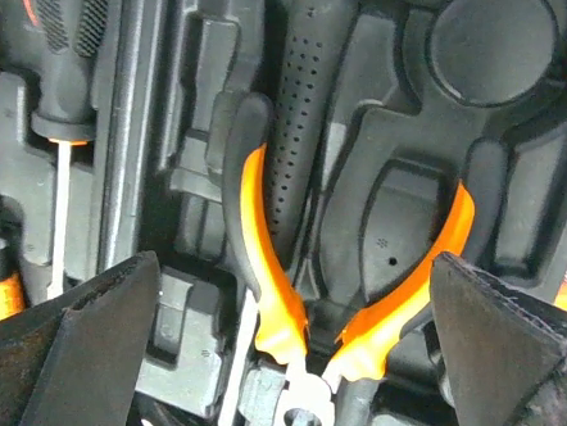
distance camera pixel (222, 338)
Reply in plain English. The range from the camera to pixel (222, 338) is 0.200 m.
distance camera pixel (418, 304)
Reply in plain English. The range from the camera to pixel (418, 304) is 0.158 m.
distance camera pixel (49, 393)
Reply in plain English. The range from the camera to pixel (49, 393) is 0.086 m.
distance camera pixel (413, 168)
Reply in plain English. The range from the camera to pixel (413, 168) is 0.168 m.
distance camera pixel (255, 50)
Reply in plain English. The range from the camera to pixel (255, 50) is 0.164 m.
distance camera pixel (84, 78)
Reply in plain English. The range from the camera to pixel (84, 78) is 0.181 m.
